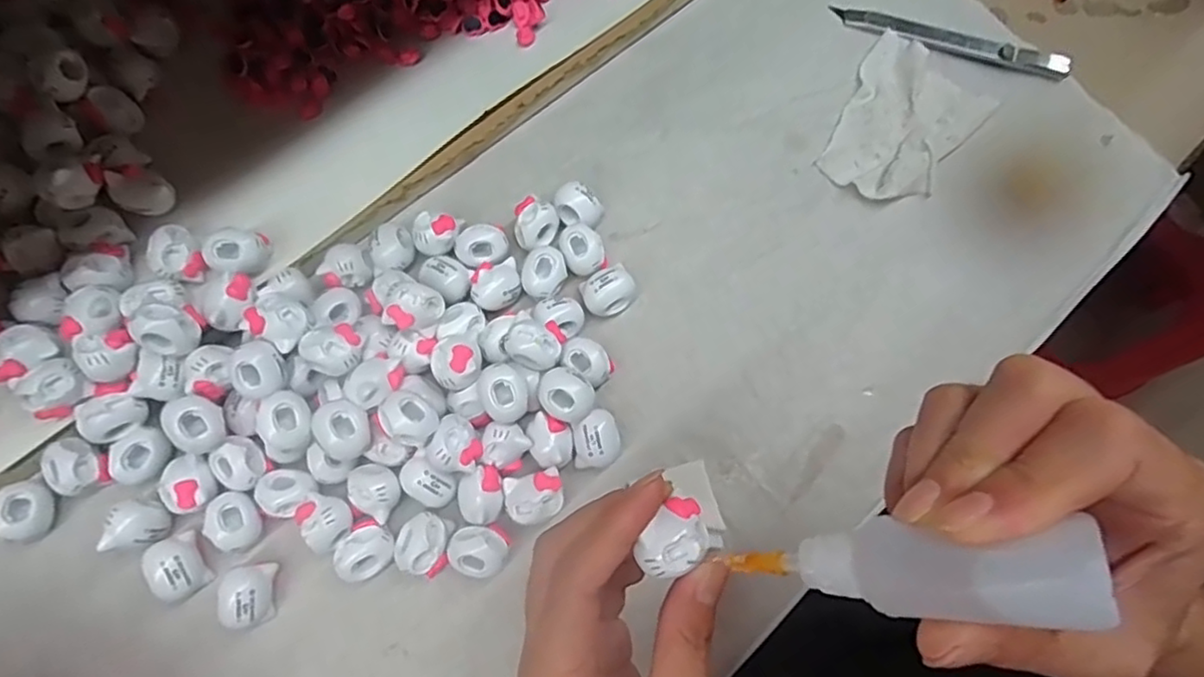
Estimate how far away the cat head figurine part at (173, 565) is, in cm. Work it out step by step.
Edges: (145, 581), (202, 556)
Physical size: about 2.6 cm
Size in the image = sqrt((202 - 145)^2 + (581 - 556)^2) = 62 px
Focal length: about 630 px
Distance = focal length * physical size / size in the image = 630 * 2.6 / 62 = 26.4 cm
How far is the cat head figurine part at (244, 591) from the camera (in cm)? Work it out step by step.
Edges: (247, 565), (247, 628)
Physical size: about 2.6 cm
Size in the image = 628 - 565 = 63 px
Distance = focal length * physical size / size in the image = 630 * 2.6 / 63 = 26.0 cm
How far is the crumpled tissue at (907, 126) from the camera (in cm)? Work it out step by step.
Edges: (930, 51), (833, 183)
Physical size: about 8.9 cm
Size in the image = sqrt((930 - 833)^2 + (183 - 51)^2) = 164 px
Distance = focal length * physical size / size in the image = 630 * 8.9 / 164 = 34.2 cm
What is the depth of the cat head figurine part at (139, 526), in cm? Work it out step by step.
Edges: (103, 527), (172, 519)
Physical size: about 3.0 cm
Size in the image = sqrt((172 - 103)^2 + (527 - 519)^2) = 69 px
Distance = focal length * physical size / size in the image = 630 * 3.0 / 69 = 27.4 cm
